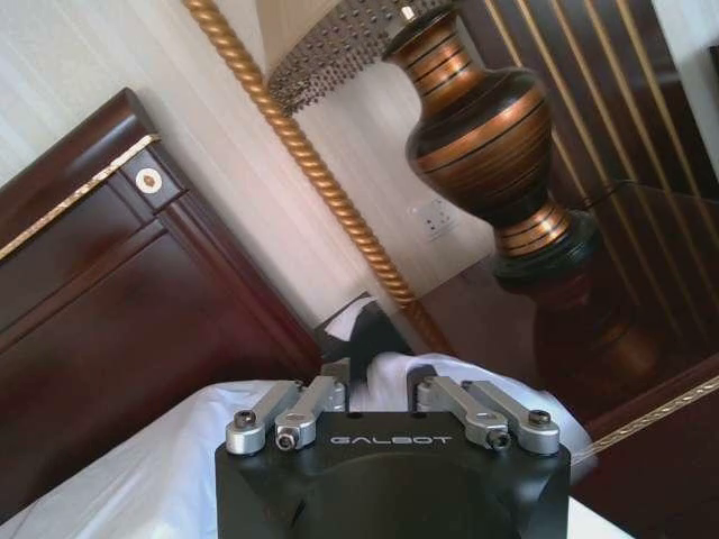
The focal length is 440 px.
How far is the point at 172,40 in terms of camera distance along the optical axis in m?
0.823

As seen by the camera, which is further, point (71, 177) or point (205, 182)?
point (205, 182)

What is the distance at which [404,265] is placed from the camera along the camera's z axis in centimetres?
103.0

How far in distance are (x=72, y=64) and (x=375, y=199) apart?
0.635 m

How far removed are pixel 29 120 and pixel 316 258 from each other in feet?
2.018

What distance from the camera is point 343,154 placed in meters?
0.929

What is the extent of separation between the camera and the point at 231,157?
2.962ft

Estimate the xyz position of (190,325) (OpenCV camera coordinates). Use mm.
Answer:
(-326, 105, 873)

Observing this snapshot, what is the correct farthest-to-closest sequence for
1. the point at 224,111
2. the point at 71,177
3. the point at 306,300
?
the point at 306,300 → the point at 224,111 → the point at 71,177

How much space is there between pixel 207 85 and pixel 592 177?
0.813 metres

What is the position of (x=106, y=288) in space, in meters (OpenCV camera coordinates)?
(-0.467, 0.030, 0.822)

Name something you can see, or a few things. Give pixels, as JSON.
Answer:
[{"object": "lamp", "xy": [494, 147]}]

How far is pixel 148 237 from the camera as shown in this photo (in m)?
0.803

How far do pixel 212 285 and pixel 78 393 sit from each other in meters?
0.355

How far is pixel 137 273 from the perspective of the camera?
0.823 meters

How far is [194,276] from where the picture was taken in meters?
0.840

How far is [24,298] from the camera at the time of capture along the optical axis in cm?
80.9
